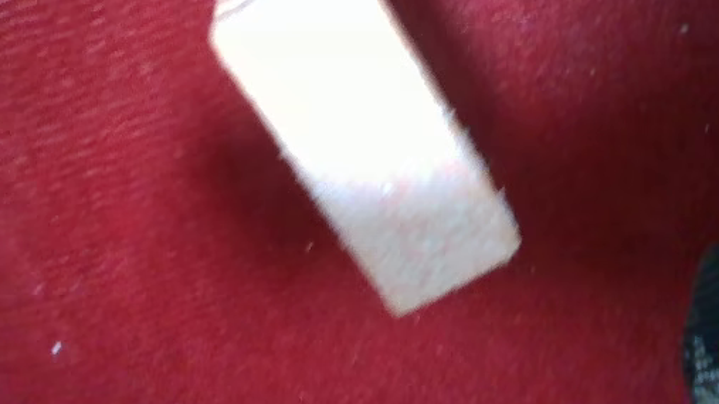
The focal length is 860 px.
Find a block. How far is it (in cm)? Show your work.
Pixel: (360, 114)
Edges: (290, 165), (432, 82)
Size in pixels = √((432 - 290)² + (165 - 82)²) = 164 px
True size ≈ 2.8 cm
Distance from the camera = focal length · true size / size in pixels = 860 · 2.8 / 164 = 14.7 cm
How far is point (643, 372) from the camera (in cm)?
20.5
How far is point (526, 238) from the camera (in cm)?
19.1
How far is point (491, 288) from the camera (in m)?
0.195
